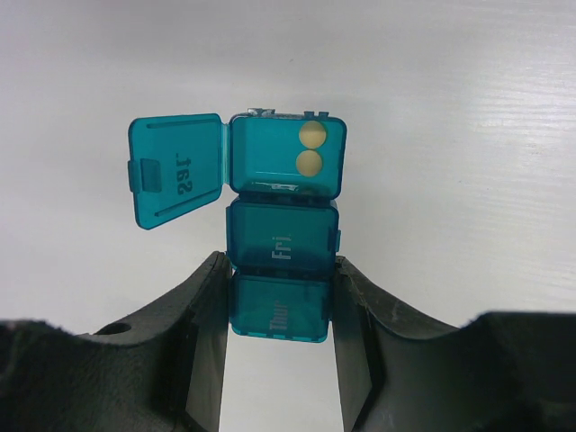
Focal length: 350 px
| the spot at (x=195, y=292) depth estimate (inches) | 3.8 |
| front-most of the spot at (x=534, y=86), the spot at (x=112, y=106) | spot at (x=534, y=86) |
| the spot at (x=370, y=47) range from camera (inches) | 7.7 |
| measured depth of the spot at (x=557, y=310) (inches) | 7.9 |
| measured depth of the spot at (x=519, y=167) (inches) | 7.4 |
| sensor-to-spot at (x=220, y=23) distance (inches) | 8.8 |
